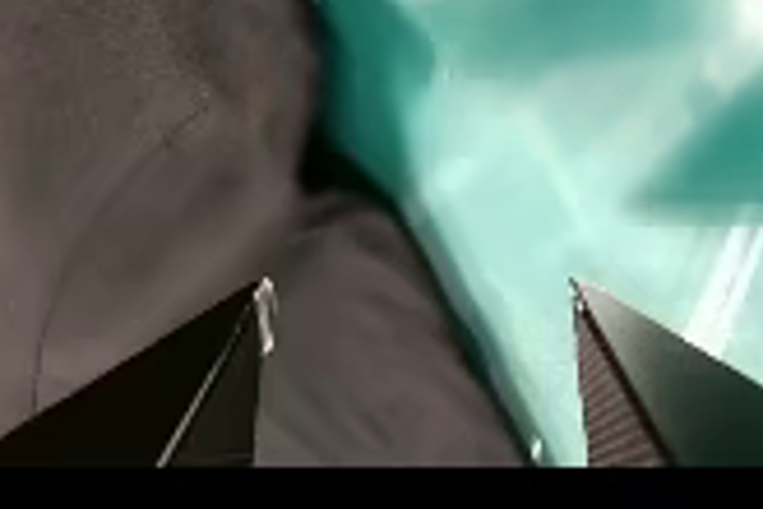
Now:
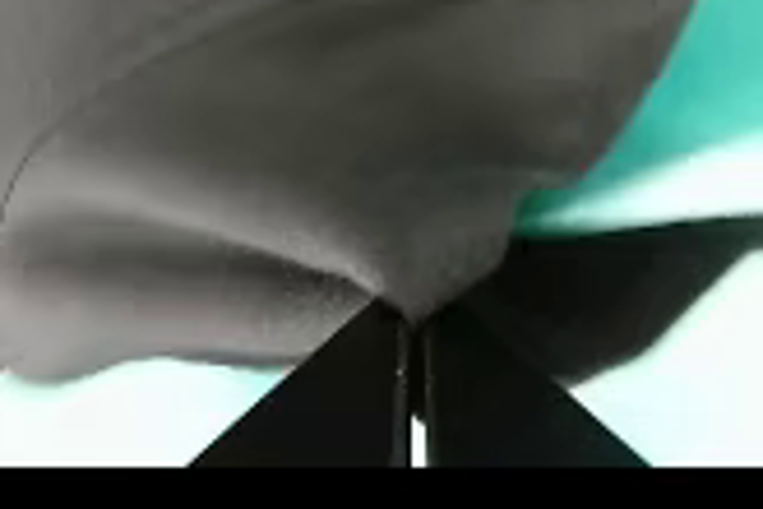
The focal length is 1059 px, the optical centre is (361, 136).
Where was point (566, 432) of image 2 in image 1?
on the gripper
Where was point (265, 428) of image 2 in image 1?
on the gripper
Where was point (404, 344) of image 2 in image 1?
on the gripper
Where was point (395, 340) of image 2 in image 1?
on the gripper
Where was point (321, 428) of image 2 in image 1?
on the gripper
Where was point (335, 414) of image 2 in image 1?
on the gripper
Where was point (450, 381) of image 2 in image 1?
on the gripper
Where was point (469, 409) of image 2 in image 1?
on the gripper
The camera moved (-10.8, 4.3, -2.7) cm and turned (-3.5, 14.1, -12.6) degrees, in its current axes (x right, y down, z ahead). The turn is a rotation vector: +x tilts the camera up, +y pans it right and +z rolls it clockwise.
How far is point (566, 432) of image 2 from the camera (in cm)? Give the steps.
In image 1: it moves with the camera, so can't triangulate
Depth ≈ 11.1 cm
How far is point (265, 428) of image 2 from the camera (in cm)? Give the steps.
In image 1: it moves with the camera, so can't triangulate
Depth ≈ 11.3 cm
